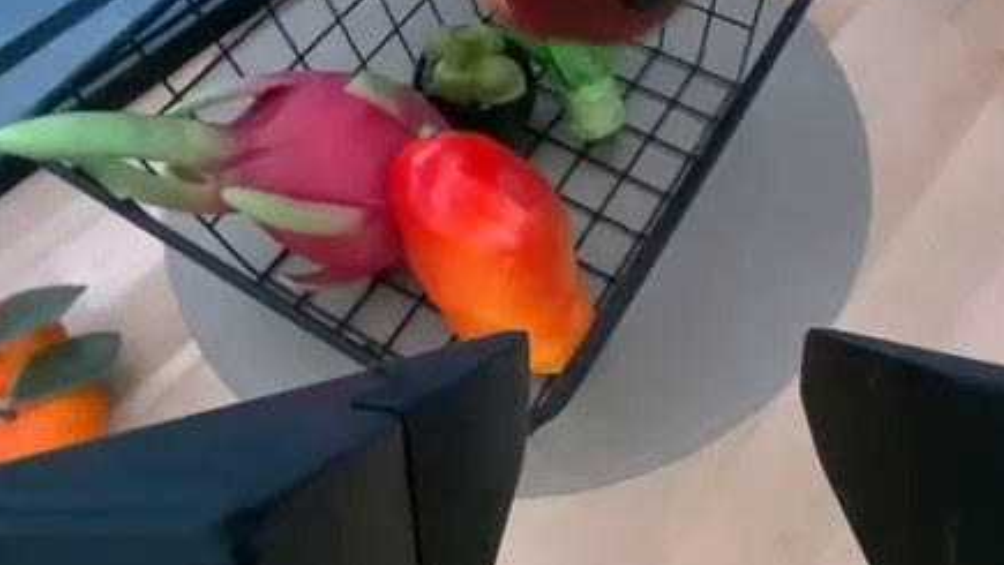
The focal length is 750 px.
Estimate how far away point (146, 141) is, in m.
0.224
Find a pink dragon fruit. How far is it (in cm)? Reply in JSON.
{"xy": [298, 169], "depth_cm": 25.6}
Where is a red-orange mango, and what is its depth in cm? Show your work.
Position in the image: (492, 254)
Edges: (415, 278), (572, 231)
Size in pixels = sqrt((572 - 415)^2 + (278 - 231)^2) = 164 px
True size: about 6.0 cm
Depth = focal length * true size / size in pixels = 750 * 6.0 / 164 = 27.4 cm
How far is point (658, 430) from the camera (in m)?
0.325
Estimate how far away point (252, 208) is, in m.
0.248
